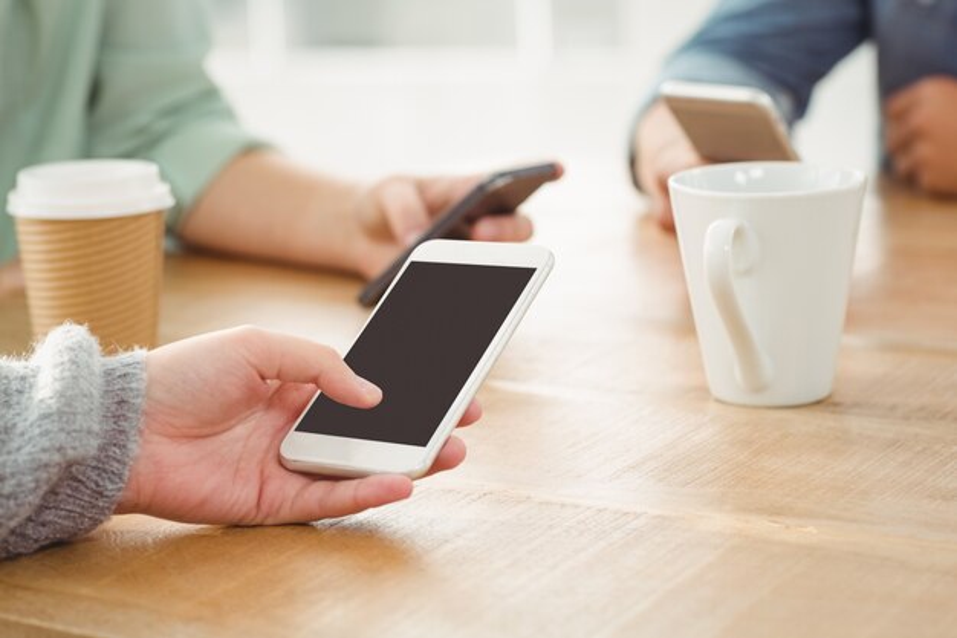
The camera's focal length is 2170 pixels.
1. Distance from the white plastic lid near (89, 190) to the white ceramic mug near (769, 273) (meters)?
About 0.357 m, straight-line.
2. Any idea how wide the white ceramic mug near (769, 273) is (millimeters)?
Approximately 76 mm.
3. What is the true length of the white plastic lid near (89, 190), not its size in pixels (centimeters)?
About 8.3 cm, I think.
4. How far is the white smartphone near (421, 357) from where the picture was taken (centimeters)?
Approximately 94.3 cm.
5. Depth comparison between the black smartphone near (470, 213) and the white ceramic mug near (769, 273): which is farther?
The black smartphone is further away.
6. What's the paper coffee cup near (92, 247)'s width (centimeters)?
About 10.0 cm.
